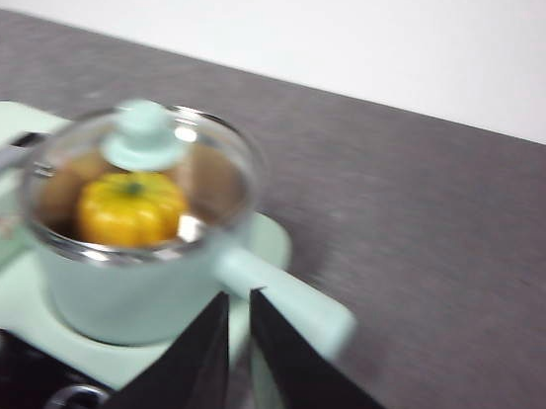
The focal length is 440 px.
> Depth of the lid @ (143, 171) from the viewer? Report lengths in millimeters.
269 millimeters
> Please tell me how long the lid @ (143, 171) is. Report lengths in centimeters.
15.4 centimeters
